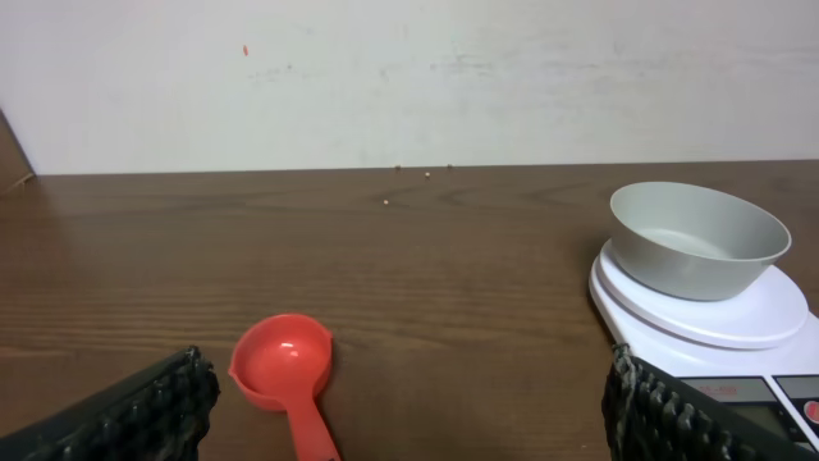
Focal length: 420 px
fingertip plane to the bowl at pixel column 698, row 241 (cm): 24.6
fingertip plane to the white scale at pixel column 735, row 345 (cm): 14.2
fingertip plane to the red scoop (cm): 15.6
the white scale left-right relation to gripper: right
the bowl left or right of hand: right
